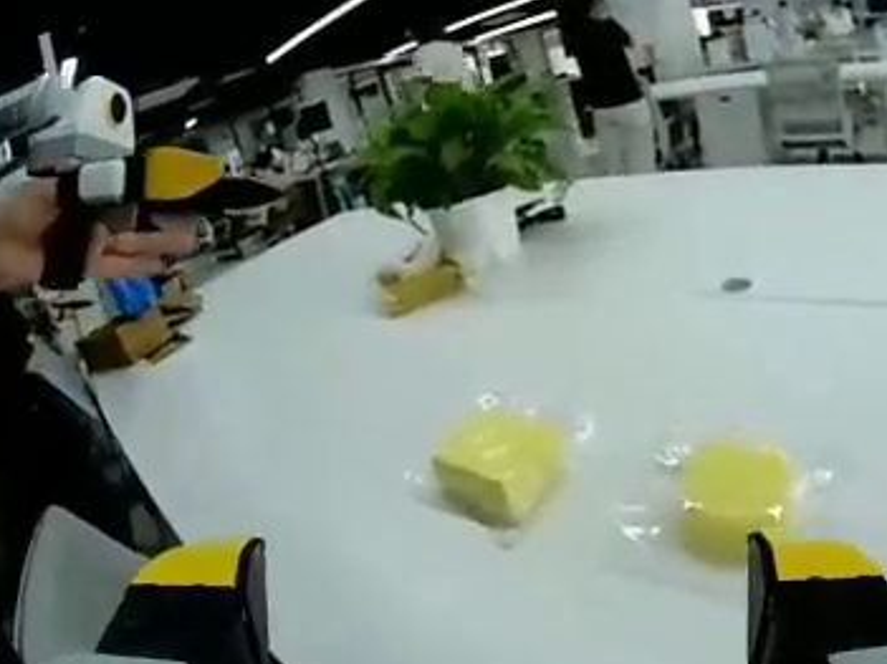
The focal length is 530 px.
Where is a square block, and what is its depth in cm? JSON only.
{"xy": [499, 463], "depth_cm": 39.0}
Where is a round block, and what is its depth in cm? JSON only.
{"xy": [736, 483], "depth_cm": 30.2}
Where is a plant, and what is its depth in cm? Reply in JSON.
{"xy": [458, 147], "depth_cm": 73.5}
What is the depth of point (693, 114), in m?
3.279
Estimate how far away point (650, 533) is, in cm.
33.4
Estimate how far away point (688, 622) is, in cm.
26.2
